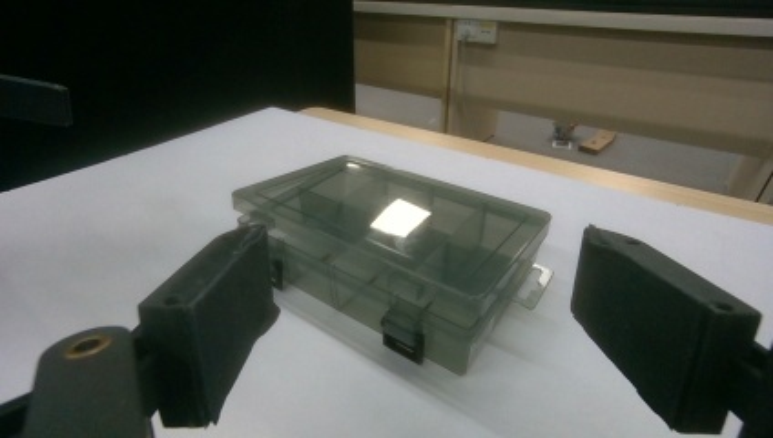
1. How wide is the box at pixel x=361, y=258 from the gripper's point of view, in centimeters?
Width-wise, the box at pixel x=361, y=258 comes in at 20.1 centimeters.
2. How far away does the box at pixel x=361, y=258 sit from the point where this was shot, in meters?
Along the camera's viewing axis, the box at pixel x=361, y=258 is 0.243 meters out.
